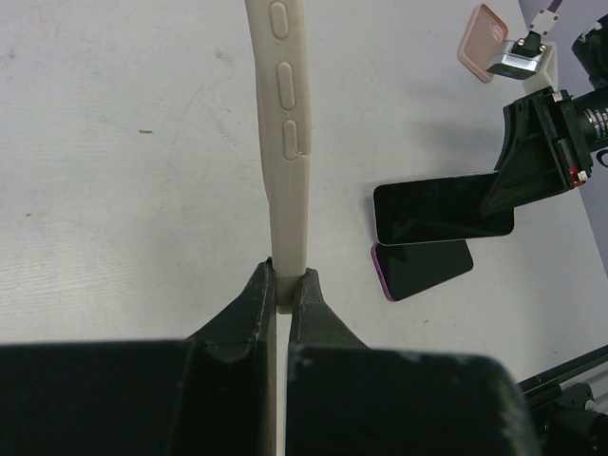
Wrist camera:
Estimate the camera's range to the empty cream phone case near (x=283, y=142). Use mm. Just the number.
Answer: 92
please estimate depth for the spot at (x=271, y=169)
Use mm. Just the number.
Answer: 97
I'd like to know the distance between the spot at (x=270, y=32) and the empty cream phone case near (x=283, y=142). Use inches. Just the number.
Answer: 1.0
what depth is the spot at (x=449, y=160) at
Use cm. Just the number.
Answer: 53.0
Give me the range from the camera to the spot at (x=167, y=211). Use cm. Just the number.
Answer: 35.1
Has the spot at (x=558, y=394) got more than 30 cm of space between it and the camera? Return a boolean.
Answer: True
